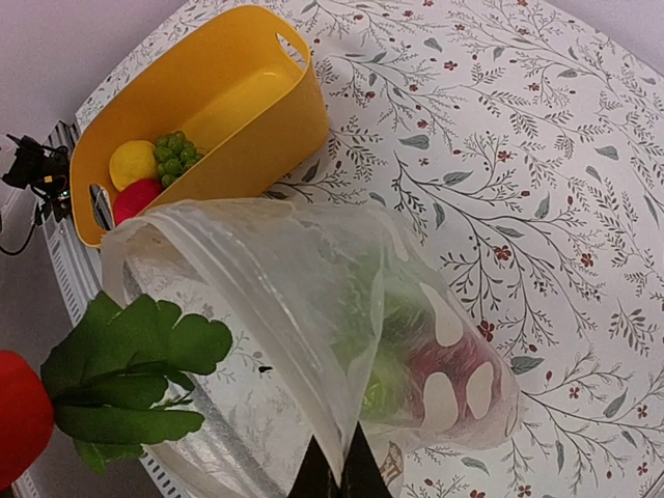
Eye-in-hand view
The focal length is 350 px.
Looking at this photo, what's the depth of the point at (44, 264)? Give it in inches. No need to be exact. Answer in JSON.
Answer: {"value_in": 19}
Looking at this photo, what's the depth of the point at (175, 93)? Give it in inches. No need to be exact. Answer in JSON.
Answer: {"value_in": 16}
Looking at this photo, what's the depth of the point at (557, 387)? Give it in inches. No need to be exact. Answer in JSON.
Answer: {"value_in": 10}
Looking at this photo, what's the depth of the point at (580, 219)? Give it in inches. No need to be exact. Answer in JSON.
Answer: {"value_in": 12}
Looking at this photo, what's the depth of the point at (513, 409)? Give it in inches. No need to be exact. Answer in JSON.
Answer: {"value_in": 10}
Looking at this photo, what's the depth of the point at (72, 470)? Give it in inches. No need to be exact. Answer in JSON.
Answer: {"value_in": 14}
